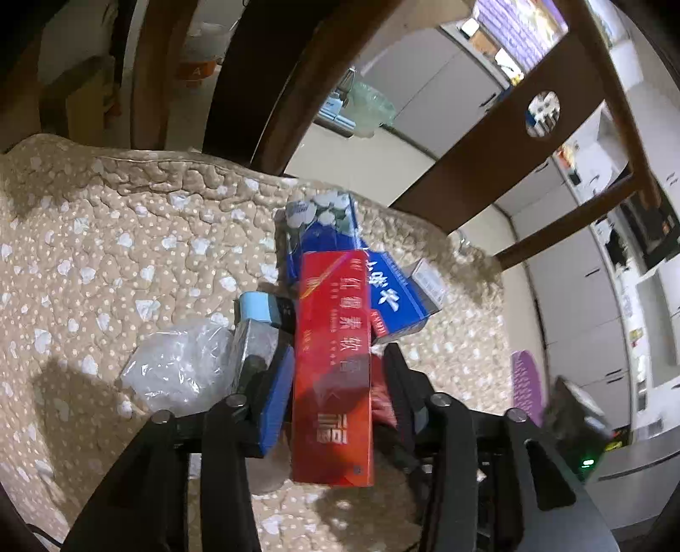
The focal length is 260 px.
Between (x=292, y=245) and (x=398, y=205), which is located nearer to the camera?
(x=292, y=245)

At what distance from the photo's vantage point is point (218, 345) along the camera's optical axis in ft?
0.498

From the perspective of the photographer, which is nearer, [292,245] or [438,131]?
[292,245]

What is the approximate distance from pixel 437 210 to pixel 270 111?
0.200 meters

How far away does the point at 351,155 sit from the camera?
3.542ft

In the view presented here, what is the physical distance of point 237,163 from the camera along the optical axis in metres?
0.201

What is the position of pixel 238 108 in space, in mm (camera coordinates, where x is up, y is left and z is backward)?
(138, 80, -162)

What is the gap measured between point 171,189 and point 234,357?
0.466 feet

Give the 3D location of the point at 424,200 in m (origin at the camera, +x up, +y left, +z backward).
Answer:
(0.086, -0.090, -0.254)

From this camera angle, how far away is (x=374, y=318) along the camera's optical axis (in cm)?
18.6

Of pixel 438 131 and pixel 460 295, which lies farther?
pixel 438 131

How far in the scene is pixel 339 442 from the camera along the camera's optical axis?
95 mm

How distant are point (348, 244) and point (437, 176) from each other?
0.119 m

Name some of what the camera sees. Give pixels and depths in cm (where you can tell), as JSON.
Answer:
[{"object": "crumpled clear plastic bag", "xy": [182, 365]}, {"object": "long red box", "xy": [333, 365], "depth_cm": 12.2}, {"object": "purple basket", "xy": [525, 386], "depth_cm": 44.8}, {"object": "blue-and-white floral box", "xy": [323, 229], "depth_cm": 19.9}]

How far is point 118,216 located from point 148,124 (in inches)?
2.96

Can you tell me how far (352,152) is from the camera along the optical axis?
109.2 cm

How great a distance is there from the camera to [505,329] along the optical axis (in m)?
0.344

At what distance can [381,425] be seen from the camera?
0.493 ft
